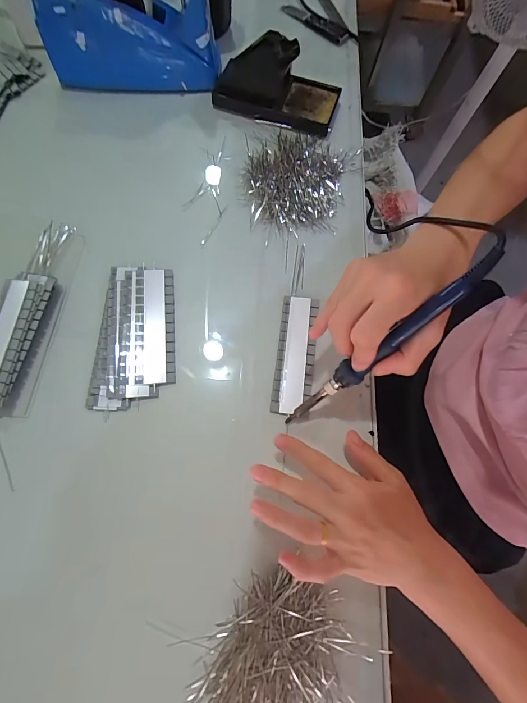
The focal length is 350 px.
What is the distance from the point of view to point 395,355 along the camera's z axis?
0.911ft

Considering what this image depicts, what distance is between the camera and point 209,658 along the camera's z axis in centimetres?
28.0

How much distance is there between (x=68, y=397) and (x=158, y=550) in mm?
179

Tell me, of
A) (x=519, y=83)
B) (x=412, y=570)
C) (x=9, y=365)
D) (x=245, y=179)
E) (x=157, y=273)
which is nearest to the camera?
(x=412, y=570)

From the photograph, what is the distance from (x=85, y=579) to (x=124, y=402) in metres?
0.163

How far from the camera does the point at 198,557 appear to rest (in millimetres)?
354

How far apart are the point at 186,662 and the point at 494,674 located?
232 millimetres

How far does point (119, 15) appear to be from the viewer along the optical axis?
381 mm

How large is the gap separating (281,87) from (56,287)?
39.6cm

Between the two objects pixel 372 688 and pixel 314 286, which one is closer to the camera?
pixel 372 688

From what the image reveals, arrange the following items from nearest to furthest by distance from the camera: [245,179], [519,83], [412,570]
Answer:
[412,570] → [245,179] → [519,83]

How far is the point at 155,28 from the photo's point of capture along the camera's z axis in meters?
0.404

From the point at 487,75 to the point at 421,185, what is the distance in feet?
1.023

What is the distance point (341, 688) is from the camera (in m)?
0.280

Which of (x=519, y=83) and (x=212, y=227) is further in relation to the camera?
(x=519, y=83)

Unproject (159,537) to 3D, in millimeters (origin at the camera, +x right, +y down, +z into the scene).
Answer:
(-106, 188, 359)

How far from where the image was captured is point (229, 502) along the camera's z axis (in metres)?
0.387

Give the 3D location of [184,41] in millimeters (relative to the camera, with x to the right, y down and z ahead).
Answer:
(-97, -381, 417)

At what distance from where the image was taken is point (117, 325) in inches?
13.99

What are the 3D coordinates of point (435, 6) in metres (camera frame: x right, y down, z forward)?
(0.680, -1.371, 1.367)

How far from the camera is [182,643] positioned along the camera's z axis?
0.283 m

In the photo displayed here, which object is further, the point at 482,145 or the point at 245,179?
the point at 245,179

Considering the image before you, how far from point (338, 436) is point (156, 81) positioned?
50.0 cm
